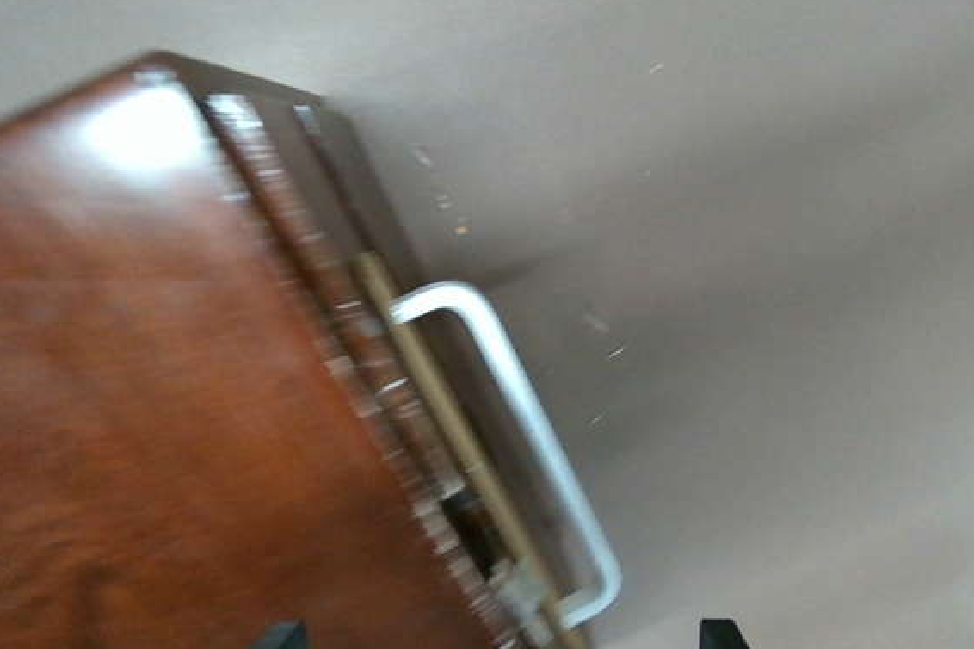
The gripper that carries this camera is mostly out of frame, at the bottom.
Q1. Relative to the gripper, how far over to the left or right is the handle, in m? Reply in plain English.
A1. Around 0.022m to the left.

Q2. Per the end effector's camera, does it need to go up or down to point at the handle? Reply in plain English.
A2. Direction: up.

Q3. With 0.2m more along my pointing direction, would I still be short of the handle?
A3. No

